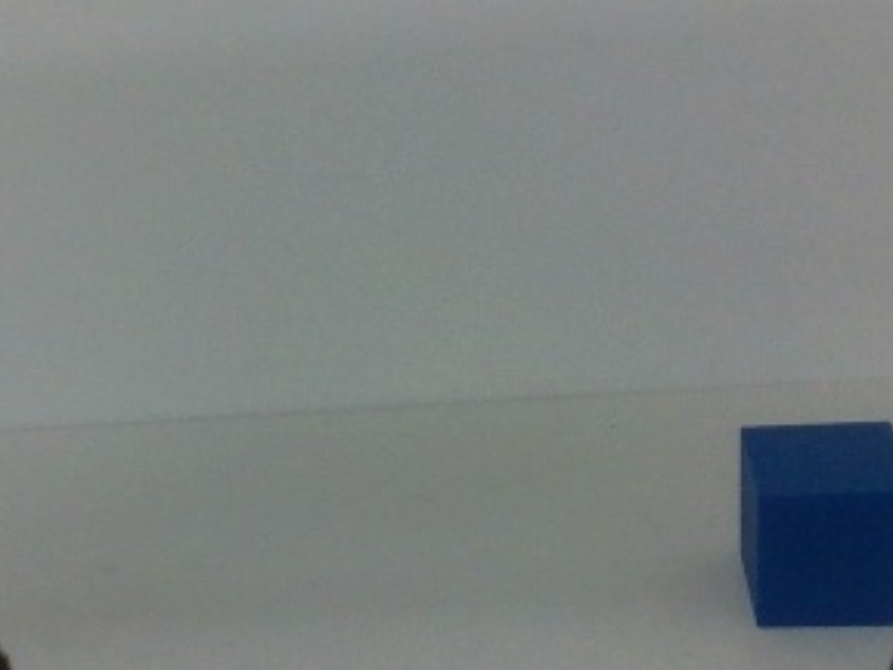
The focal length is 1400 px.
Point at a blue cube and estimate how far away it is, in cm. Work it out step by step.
Location: (826, 525)
Edge pixels: (832, 423), (832, 625)
Size in the image = 625 - 423 = 202 px
True size: about 6.7 cm
Distance = focal length * true size / size in the image = 1400 * 6.7 / 202 = 46.4 cm
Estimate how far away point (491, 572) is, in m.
0.516
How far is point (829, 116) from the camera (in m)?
0.597
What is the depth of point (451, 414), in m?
0.648
